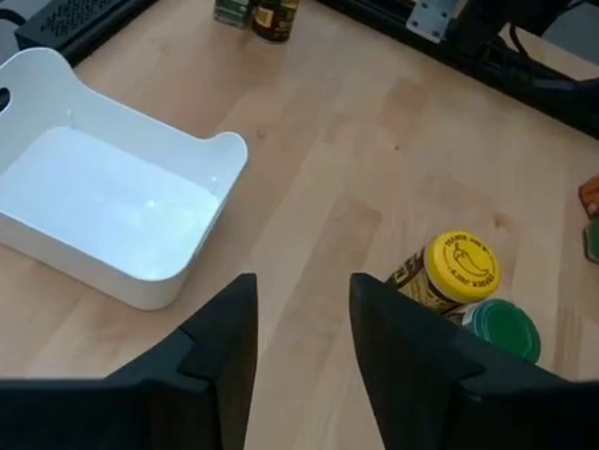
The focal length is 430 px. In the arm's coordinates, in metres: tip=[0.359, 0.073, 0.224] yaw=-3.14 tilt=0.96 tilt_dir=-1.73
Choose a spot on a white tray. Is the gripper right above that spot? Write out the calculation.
White tray: pixel (74, 180)
Where the gripper would land: (204, 432)
Offset right in the image ~ -0.128 m
Offset up in the image ~ 0.190 m
Image right, in the arm's axes = (cos(yaw), sin(yaw)) = (cos(-3.14), sin(-3.14)) = (-1.000, -0.002)
Image up, in the arm's axes = (-sin(yaw), cos(yaw)) = (0.002, -1.000)
Move = offset right * image right + offset up * image up = -0.128 * (-1.000, -0.002) + 0.190 * (0.002, -1.000) = (0.128, -0.190) m
New position = tip + move = (0.359, 0.073) + (0.128, -0.190) = (0.487, -0.117) m
Distance to move = sqrt(0.128**2 + (-0.190)**2) = 0.229 m
Lined up (within 0.02 m)? 0.229 >= 0.02, so no
